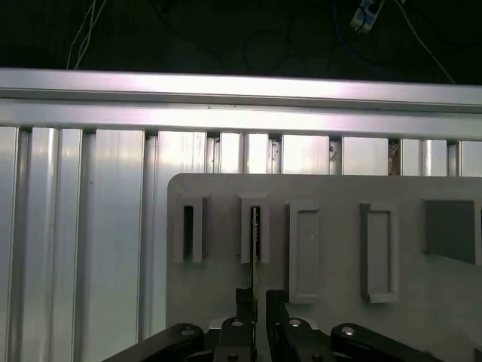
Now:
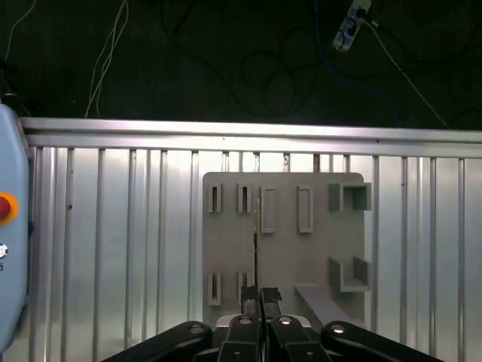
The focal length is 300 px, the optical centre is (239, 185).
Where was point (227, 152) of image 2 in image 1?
[216, 134]
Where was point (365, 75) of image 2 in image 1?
[389, 60]
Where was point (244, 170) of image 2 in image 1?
[251, 169]
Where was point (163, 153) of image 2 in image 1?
[88, 134]
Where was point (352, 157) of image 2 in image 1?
[463, 145]
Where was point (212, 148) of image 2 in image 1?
[186, 126]
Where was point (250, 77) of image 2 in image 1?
[253, 62]
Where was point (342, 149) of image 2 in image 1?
[445, 131]
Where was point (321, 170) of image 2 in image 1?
[404, 171]
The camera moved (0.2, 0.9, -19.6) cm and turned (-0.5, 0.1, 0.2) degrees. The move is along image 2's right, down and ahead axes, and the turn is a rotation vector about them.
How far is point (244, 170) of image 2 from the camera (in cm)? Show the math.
Same point in image 1: (251, 169)
Lens distortion: small
With the camera's turn undone = (251, 169) rotated by (0.5, -0.1, -0.2) degrees = (250, 166)
Parallax in x = 250 - 244 = 6 px, too small to triangulate
Depth by eye ≈ 38.8 cm
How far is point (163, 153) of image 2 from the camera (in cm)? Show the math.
Same point in image 1: (88, 134)
Lens distortion: small
With the camera's turn undone = (88, 134) rotated by (0.5, -0.1, -0.2) degrees = (87, 132)
Parallax in x = 87 - 163 = -76 px
Pixels from centre = 87 - 239 = -152 px
Depth = (focal length × move right - pixels from centre × move ahead) / parallax = (300 × 0.2 - (-152) × (-19.6)) / (-76) = (60 - 2979.2) / (-76) = -2919.2 / (-76) = 38.4 cm
